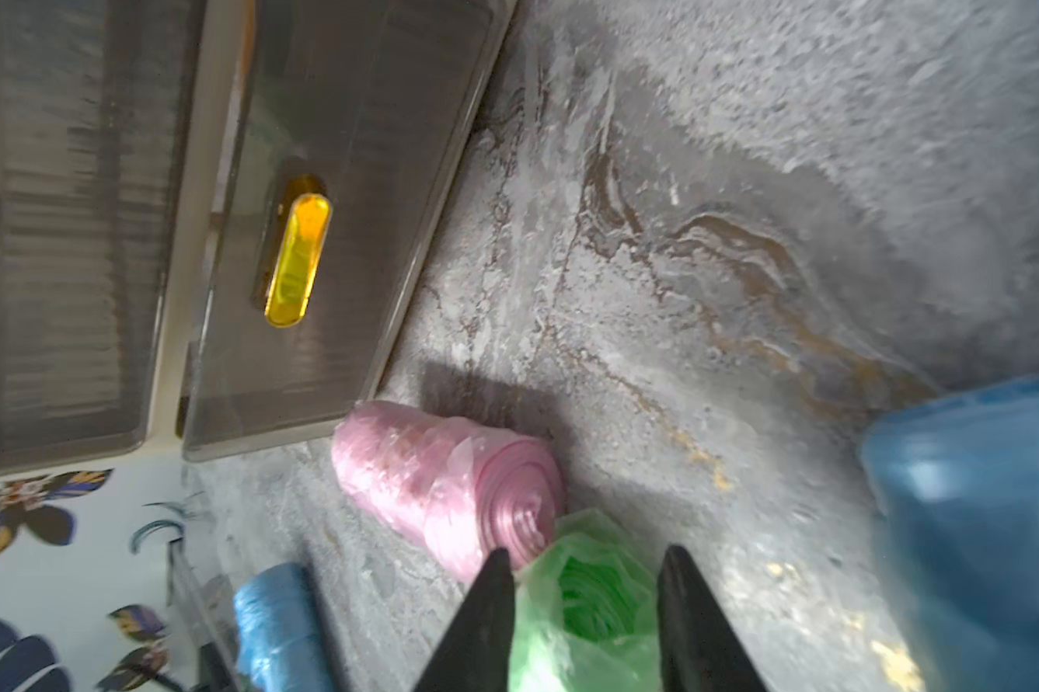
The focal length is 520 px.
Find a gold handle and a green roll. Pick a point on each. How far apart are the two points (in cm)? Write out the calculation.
Gold handle: pixel (300, 247), depth ≈ 16.4 cm
Green roll: pixel (585, 648), depth ≈ 11.8 cm
Difference across the image ≈ 12.6 cm
Depth difference = 16.4 - 11.8 = 4.6 cm
Distance = √(difference across the image² + depth difference²) = √(12.6² + 4.6²) = 13.4 cm
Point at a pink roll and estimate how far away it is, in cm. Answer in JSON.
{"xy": [461, 483], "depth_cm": 14.5}
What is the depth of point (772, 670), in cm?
11.8
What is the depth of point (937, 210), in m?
0.097
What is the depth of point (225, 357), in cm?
18.3
